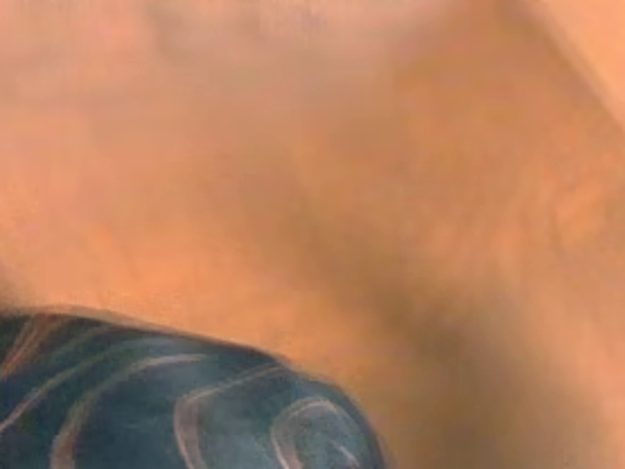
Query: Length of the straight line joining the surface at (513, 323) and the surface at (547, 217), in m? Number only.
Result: 0.153
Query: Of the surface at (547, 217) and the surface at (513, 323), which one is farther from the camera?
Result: surface at (547, 217)
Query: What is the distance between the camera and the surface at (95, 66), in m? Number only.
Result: 0.470
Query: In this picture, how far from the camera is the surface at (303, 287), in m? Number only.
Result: 0.466
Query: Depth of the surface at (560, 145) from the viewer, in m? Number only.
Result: 0.776
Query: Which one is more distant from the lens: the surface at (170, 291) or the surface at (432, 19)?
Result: surface at (432, 19)
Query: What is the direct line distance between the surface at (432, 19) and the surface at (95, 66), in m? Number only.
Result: 0.413
